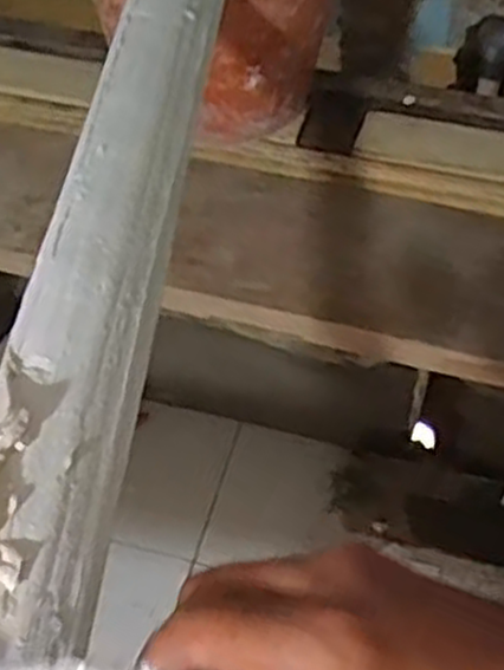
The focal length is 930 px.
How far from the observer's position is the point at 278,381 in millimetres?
2061

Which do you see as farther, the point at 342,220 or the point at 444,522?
the point at 444,522

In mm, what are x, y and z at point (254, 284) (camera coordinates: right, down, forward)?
(2, -45, 847)

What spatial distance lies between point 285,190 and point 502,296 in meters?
0.24

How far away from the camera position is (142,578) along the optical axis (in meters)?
1.90

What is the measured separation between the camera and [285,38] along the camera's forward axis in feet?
2.86

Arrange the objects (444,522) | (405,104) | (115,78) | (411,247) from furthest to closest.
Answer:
(444,522)
(405,104)
(411,247)
(115,78)

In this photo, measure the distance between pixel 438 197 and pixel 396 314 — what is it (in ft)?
0.54

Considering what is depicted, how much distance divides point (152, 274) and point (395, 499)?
1.66 metres

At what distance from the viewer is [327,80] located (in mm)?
1039

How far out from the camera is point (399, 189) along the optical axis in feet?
3.04

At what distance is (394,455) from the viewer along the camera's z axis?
2.13 meters

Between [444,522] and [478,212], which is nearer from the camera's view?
[478,212]

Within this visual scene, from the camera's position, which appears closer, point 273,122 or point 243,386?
point 273,122

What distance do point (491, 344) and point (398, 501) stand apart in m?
1.34

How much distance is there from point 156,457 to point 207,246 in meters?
1.36

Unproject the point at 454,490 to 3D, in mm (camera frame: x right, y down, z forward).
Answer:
(454, 353, 2092)

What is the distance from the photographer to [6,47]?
106.2 cm

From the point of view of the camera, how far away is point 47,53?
1.06 m

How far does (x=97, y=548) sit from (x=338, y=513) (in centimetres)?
166.1

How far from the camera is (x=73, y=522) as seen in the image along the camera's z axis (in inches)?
15.19

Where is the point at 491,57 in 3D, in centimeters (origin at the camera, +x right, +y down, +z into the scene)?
(34.4, -39.9, 141.1)

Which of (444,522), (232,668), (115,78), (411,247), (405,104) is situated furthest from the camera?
(444,522)
